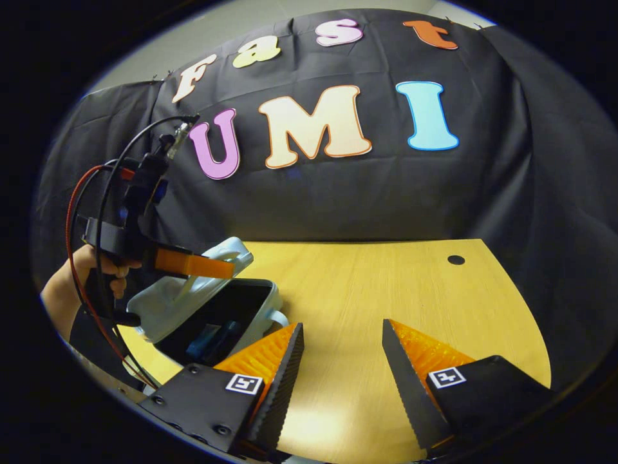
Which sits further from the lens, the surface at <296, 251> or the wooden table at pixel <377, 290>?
surface at <296, 251>
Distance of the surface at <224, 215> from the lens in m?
0.853
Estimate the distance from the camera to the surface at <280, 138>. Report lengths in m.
0.647
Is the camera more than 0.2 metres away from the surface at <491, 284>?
Yep.
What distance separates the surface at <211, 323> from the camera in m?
0.434
